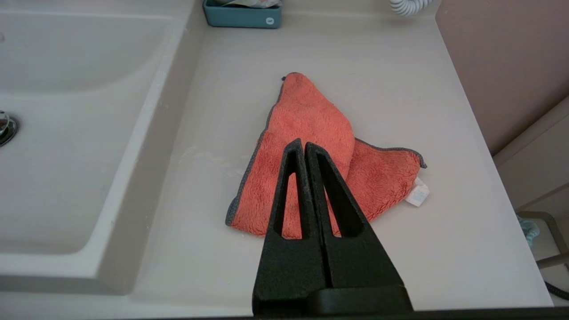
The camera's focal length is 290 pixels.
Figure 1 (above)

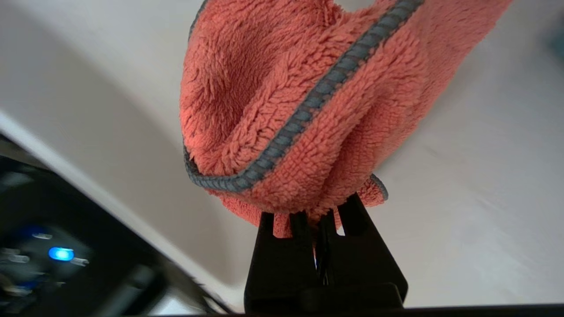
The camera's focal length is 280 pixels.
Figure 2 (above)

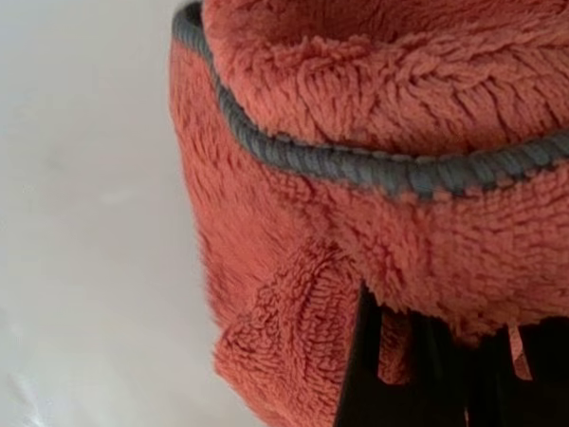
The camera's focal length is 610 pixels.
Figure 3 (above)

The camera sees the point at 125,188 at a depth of 21.9 centimetres.
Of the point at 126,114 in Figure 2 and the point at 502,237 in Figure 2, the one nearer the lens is the point at 502,237 in Figure 2.
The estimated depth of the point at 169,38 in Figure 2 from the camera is 33.4 centimetres.
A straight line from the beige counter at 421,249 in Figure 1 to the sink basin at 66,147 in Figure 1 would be 46.5 centimetres long.
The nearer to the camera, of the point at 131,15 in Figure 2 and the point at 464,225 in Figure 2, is the point at 464,225 in Figure 2.
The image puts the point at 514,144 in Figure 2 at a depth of 25.0 centimetres.
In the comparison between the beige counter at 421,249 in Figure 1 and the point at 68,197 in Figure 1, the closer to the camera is the beige counter at 421,249 in Figure 1.
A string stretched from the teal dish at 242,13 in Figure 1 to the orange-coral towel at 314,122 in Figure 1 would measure 21.1 centimetres.
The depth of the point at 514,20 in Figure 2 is 18.3 centimetres.
